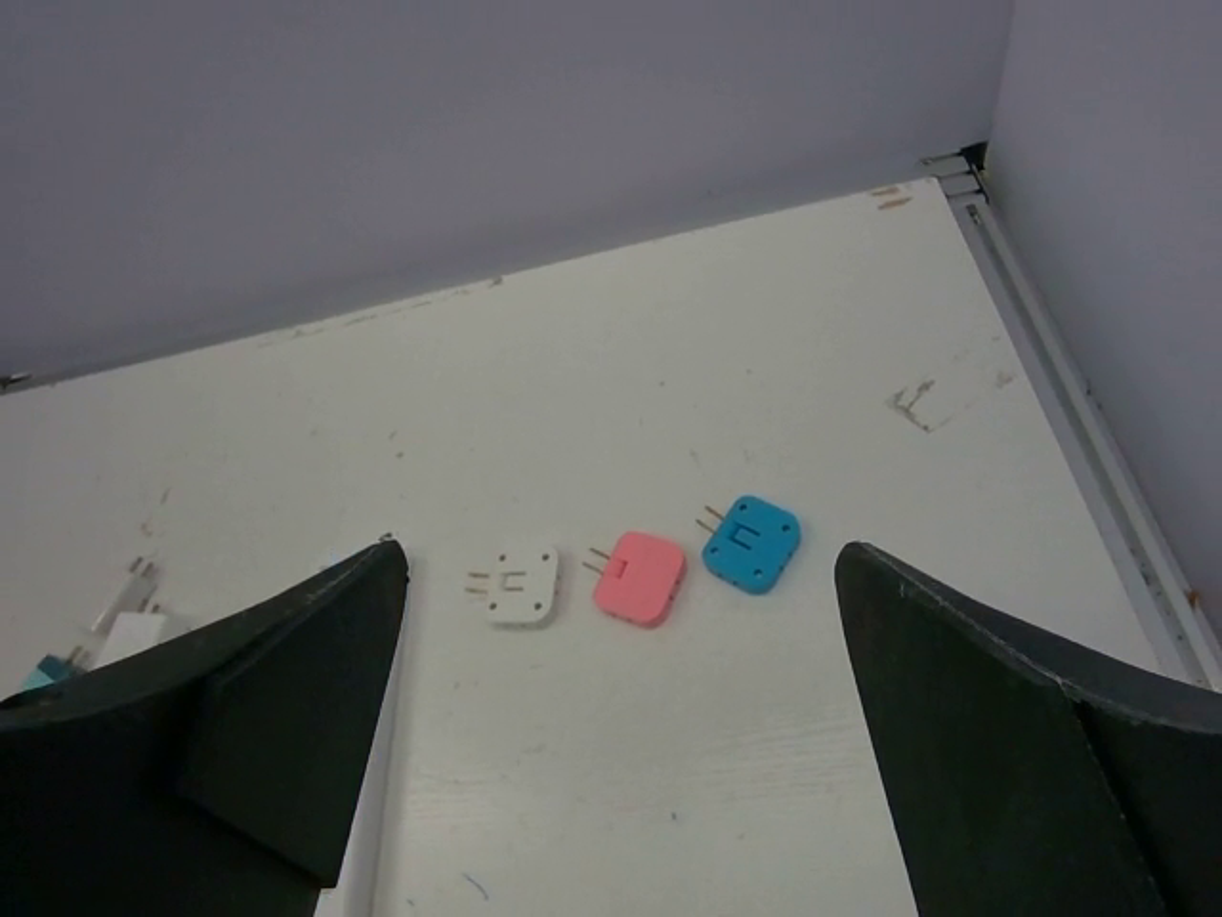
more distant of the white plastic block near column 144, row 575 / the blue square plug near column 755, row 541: the white plastic block
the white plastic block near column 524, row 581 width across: 5.5 cm
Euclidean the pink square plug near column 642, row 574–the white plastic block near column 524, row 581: 9.2 cm
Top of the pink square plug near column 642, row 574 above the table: 1.6 cm
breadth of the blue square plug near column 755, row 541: 5.4 cm
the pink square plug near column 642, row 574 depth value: 54.8 cm
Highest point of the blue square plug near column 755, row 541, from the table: 1.7 cm
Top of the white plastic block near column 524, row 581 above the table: 1.6 cm
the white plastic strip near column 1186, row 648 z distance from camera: 45.5 cm
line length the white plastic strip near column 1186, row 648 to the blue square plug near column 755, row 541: 27.2 cm
